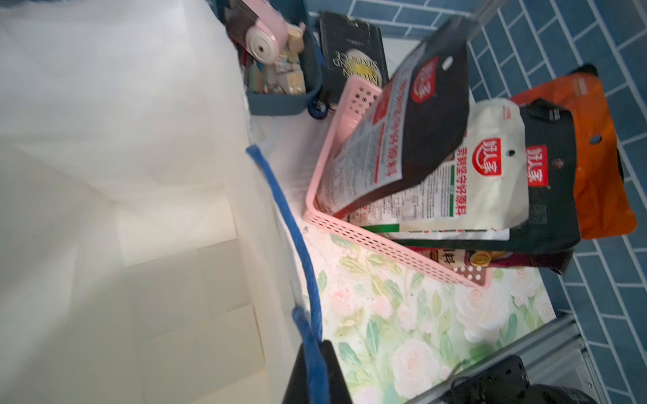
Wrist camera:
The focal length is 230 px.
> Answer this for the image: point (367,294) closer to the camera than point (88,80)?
No.
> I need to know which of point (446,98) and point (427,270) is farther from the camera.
Point (427,270) sits farther back.
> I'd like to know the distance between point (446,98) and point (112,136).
I'd say 245 mm.
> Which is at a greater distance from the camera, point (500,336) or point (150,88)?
Point (500,336) is farther.
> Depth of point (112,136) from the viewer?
It's 159 mm away.
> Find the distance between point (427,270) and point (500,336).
approx 244 mm
